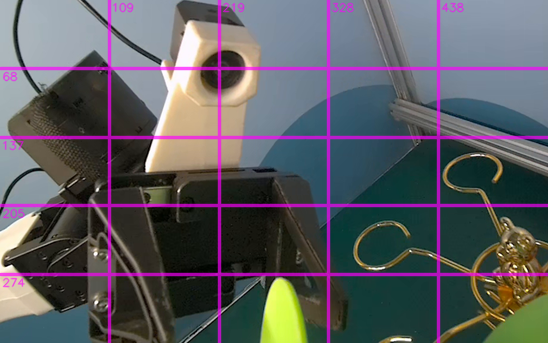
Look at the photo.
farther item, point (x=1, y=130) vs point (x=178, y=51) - point (x=1, y=130)
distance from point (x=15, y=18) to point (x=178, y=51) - 54.4 cm
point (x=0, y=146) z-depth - 65.6 cm
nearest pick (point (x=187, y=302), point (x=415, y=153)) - point (x=187, y=302)
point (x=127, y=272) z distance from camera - 17.3 cm
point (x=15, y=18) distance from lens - 59.2 cm
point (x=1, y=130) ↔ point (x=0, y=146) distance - 2.4 cm
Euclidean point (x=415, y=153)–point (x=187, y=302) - 77.2 cm
